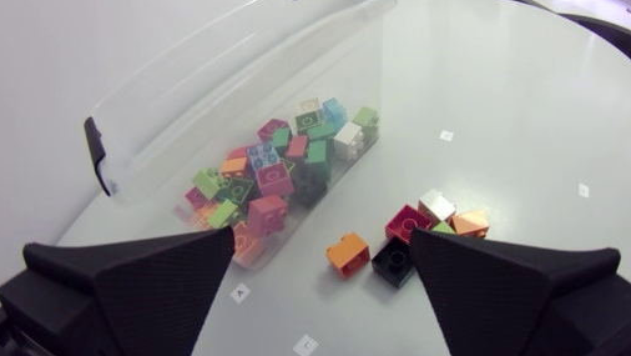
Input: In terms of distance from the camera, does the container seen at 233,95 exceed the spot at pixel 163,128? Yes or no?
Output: No.
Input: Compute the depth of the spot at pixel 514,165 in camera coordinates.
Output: 26.9 cm.
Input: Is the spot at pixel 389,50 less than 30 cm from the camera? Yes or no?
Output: No.
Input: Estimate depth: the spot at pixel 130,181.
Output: 11.7 cm.
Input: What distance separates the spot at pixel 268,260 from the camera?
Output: 26.9 cm.
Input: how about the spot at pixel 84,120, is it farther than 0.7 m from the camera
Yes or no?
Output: No.
